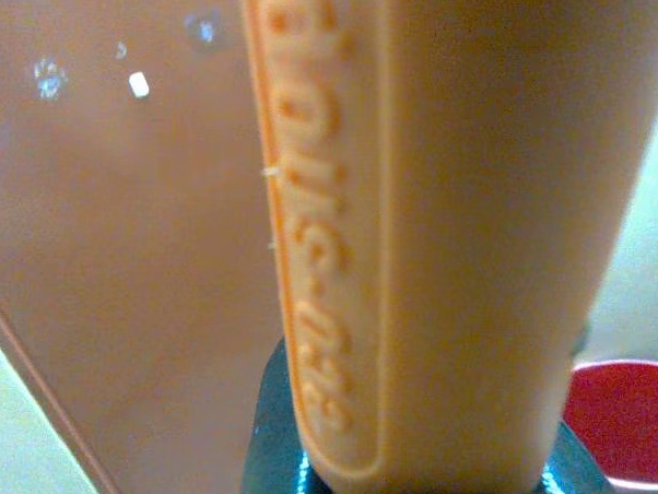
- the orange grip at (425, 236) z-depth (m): 0.049
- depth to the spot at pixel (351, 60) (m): 0.045
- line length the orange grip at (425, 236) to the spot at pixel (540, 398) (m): 0.029
